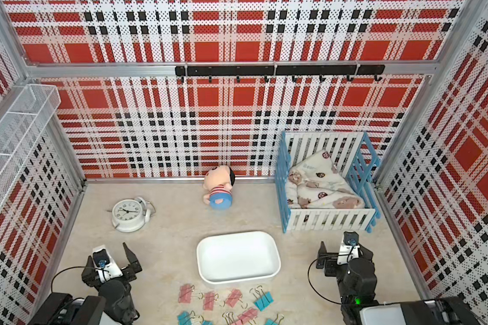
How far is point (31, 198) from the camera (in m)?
0.967
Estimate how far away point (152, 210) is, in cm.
111.0
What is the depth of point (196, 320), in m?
0.885
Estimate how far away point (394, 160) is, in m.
1.157
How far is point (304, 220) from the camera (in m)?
1.045
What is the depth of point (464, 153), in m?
0.864
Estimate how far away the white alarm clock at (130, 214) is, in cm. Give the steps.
True size ≈ 14.3 cm
Edge pixels: (115, 228), (145, 199)
Size in pixels = sqrt((145 - 115)^2 + (228 - 199)^2) = 42 px
Focal length ≈ 320 px
Depth = focal length * true size / size in pixels = 320 * 14.3 / 42 = 109.0 cm
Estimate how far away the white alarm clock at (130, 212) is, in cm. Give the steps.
True size ≈ 12.6 cm
Edge pixels: (118, 200), (143, 225)
Size in pixels = sqrt((143 - 118)^2 + (225 - 200)^2) = 35 px
Depth = focal length * true size / size in pixels = 320 * 12.6 / 35 = 115.2 cm
